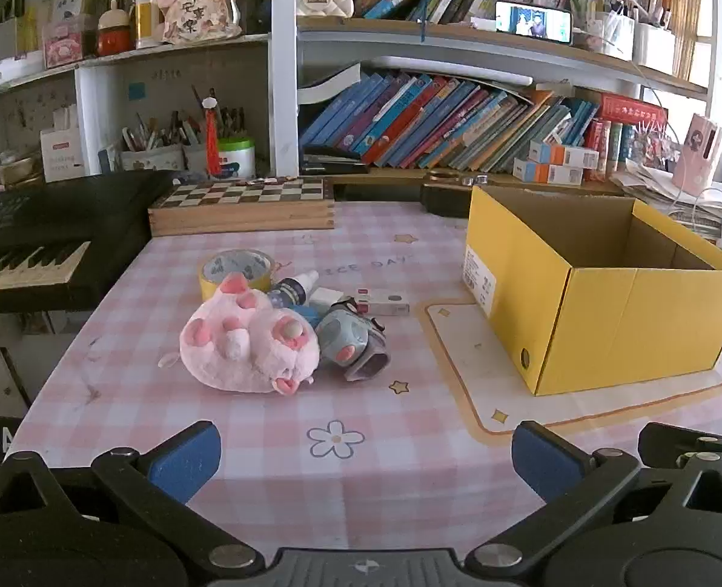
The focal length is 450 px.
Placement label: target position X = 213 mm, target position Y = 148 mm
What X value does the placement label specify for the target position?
213 mm

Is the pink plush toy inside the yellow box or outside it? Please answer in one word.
Outside

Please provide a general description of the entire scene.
A table covered with a pink and white checked cloth holds a small cluster of items, including a pink plush toy and a roll of tape, with an open yellow box to the right. A keyboard instrument stands at the left, and shelves filled with books and stationery line the background. Dark gripper jaws with blue pads are visible along the bottom edge.

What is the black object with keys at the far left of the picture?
A keyboard instrument

need distance the pink plush pig at (248, 341) to the wooden chessboard case at (241, 209)
Use cm. Roughly is fine.
37 cm

